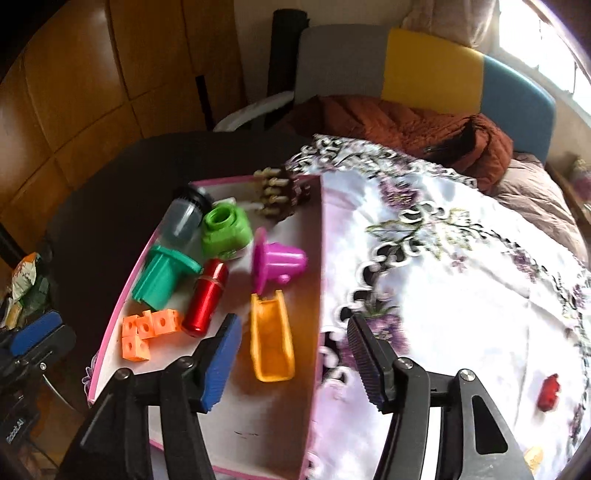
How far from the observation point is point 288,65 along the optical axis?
2.486 ft

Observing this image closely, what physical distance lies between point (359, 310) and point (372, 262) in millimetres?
58

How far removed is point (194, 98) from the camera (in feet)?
2.821

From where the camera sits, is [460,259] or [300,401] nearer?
[300,401]

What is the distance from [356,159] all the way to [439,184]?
14.6cm

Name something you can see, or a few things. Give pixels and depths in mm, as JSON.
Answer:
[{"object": "small open chute", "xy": [272, 340], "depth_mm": 155}, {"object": "magenta funnel-shaped cup", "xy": [277, 262], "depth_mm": 179}, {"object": "pink-rimmed tray", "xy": [111, 332], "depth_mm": 154}, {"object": "red metal cylinder", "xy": [205, 299], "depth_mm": 178}, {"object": "brown studded ball", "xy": [281, 196], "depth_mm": 225}, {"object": "flowered cloth", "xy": [462, 266], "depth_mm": 208}]

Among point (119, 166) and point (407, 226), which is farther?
point (119, 166)

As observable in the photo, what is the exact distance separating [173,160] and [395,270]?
1.584 feet

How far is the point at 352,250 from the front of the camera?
23.4 cm

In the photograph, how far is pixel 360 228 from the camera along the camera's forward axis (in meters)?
0.251

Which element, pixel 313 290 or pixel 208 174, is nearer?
pixel 313 290

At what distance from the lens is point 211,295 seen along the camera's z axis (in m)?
0.182

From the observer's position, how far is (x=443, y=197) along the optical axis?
28.1 centimetres

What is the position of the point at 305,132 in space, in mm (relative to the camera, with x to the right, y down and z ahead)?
(37, -403, 645)

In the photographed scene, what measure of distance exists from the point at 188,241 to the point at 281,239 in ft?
0.345

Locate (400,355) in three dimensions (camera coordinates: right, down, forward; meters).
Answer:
(0.086, 0.079, 0.158)

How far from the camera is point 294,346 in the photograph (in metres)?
0.169

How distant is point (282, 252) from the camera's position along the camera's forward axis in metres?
0.183
